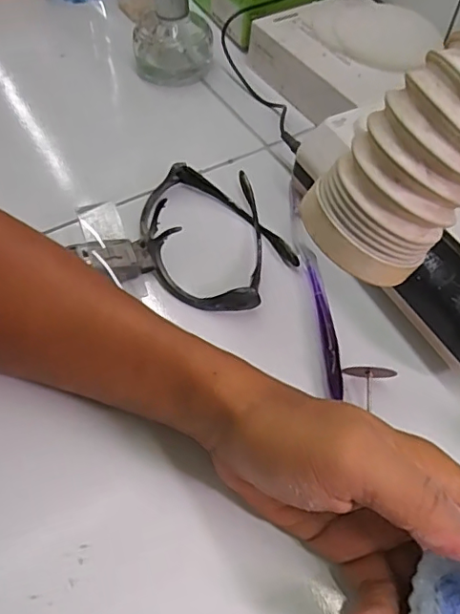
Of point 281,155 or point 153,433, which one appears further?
point 281,155

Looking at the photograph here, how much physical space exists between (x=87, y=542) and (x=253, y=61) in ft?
1.466

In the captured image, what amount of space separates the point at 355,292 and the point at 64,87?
0.531 meters

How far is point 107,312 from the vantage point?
0.286 metres

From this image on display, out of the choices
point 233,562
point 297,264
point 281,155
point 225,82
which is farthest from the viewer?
point 225,82

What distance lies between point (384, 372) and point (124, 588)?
0.179 metres

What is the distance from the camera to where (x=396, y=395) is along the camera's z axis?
34.3cm

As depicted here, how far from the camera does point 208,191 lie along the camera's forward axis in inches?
16.77

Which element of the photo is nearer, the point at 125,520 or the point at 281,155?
the point at 125,520

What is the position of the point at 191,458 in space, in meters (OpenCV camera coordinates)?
(-0.021, 0.081, 0.304)

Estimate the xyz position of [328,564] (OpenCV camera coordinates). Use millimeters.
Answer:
(49, 128, 284)

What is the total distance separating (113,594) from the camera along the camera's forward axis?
271mm

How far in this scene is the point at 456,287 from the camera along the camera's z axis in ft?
1.034

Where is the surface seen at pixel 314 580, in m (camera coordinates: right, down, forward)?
(0.041, 0.132, 0.278)

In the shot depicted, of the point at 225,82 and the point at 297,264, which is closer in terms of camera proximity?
the point at 297,264

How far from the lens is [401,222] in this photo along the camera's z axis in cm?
23.1

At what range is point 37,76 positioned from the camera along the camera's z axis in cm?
68.9

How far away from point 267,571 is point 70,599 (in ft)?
0.314

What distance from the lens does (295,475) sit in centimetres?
22.6

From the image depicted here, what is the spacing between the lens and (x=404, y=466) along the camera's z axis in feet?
0.737

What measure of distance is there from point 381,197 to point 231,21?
1.231ft

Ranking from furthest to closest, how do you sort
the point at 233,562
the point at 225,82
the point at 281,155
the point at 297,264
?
the point at 225,82
the point at 281,155
the point at 297,264
the point at 233,562

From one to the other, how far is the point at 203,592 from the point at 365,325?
0.637 feet
